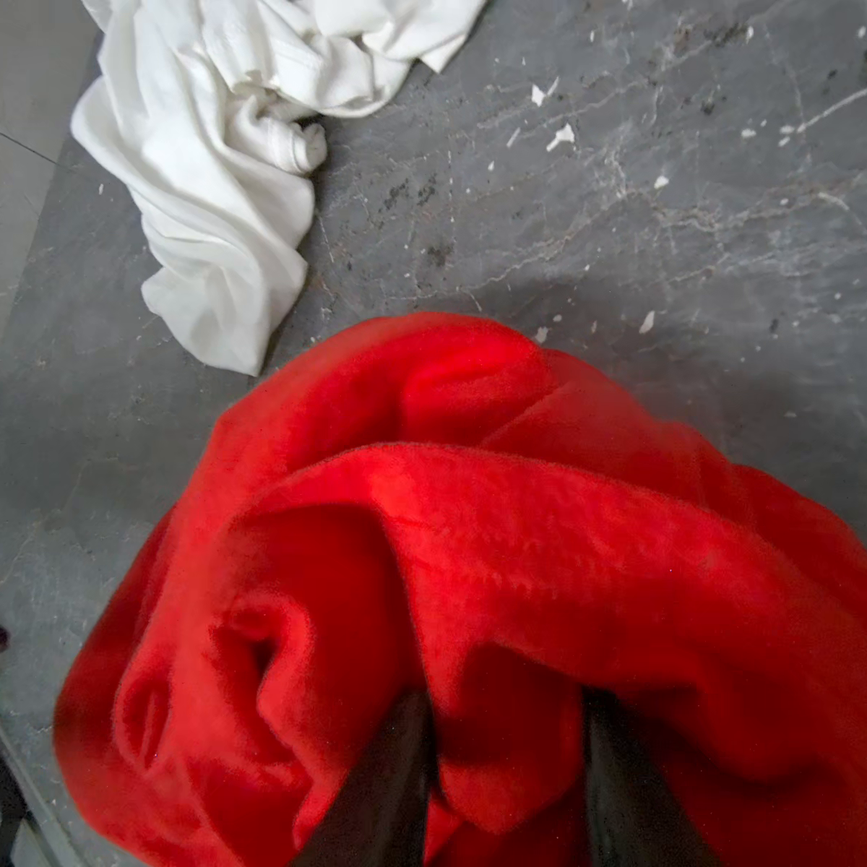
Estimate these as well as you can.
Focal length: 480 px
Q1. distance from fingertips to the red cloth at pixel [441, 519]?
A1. I estimate 4.0 centimeters.

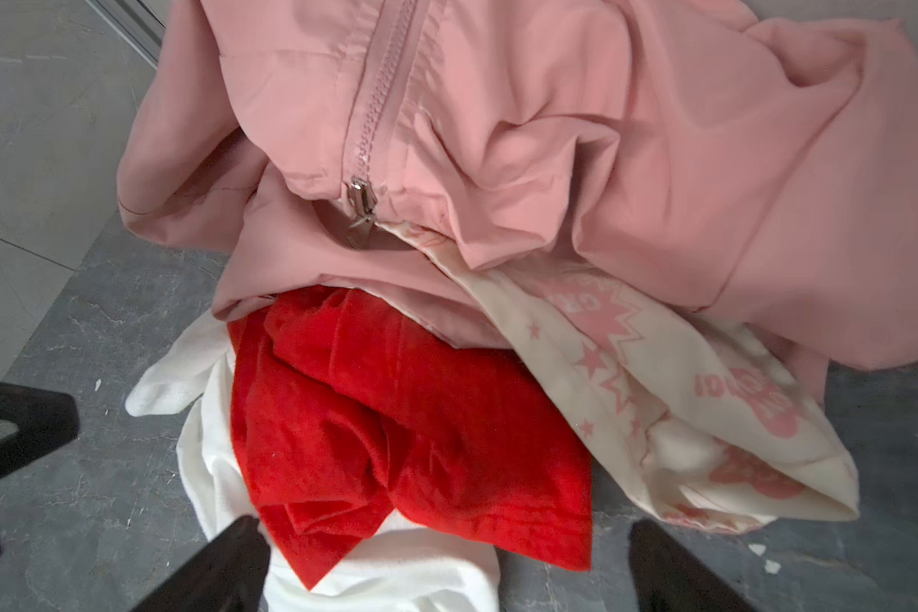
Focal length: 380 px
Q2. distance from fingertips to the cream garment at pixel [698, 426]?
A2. I estimate 11.7 centimeters.

